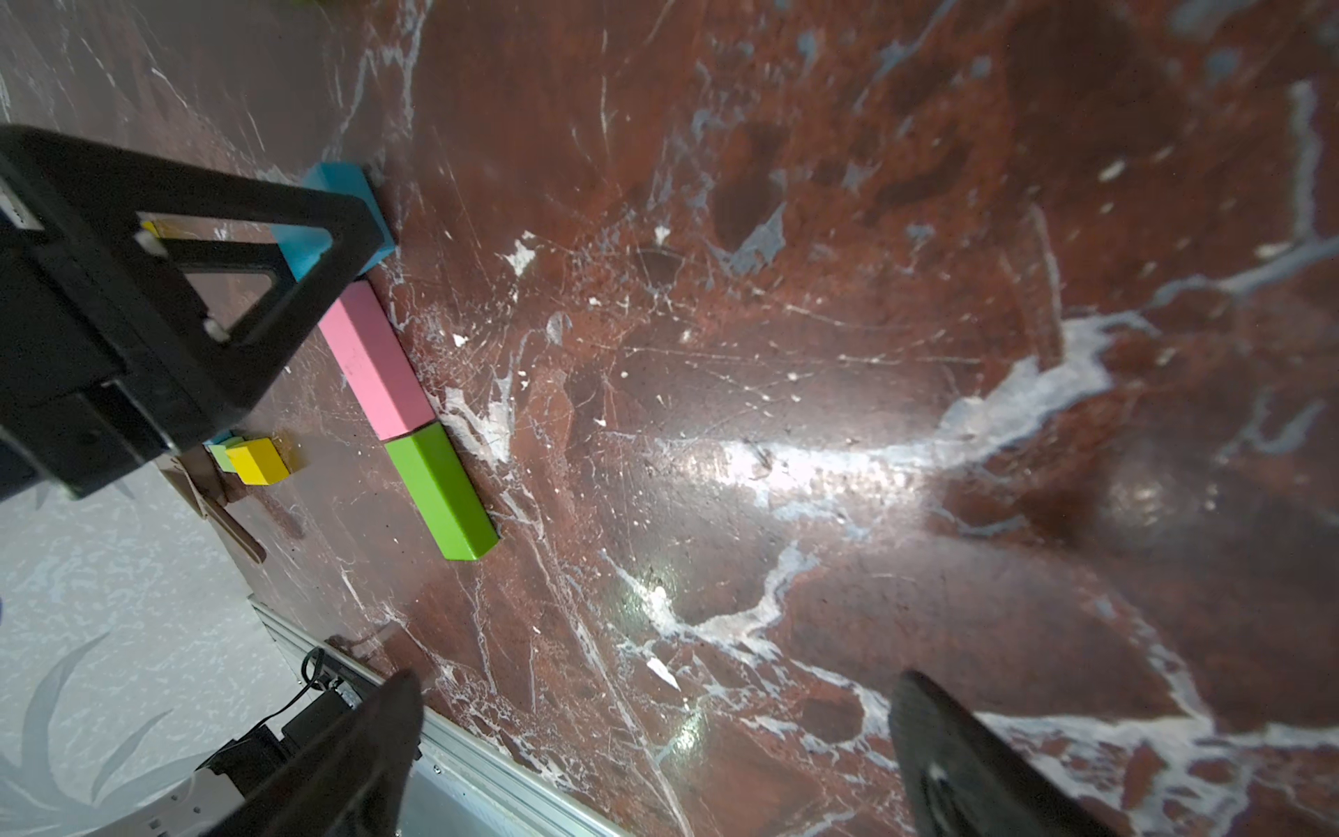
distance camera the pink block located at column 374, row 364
0.194 m

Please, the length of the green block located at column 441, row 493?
0.060 m

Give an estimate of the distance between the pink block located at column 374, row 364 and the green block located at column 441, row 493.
0.057 m

